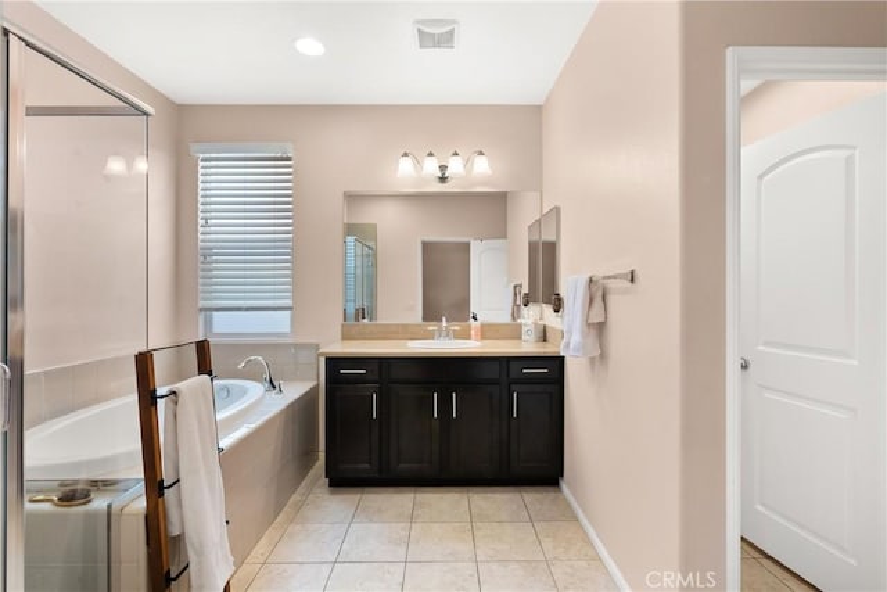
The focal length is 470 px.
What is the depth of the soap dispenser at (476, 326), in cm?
336.5
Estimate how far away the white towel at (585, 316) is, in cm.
210.9
